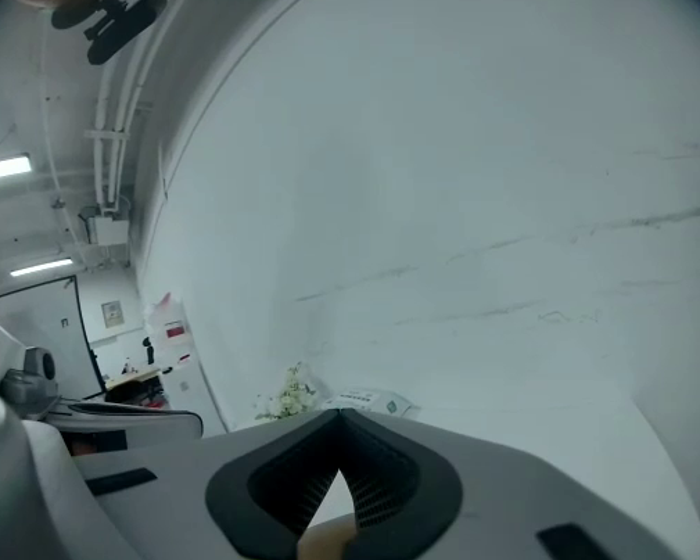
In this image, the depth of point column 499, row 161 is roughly 11.2 in.
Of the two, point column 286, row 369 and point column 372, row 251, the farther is point column 286, row 369.
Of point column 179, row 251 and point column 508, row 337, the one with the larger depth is point column 179, row 251.
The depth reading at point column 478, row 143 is 11.7 in.
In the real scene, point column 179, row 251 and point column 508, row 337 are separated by 63.5 in, point to point.
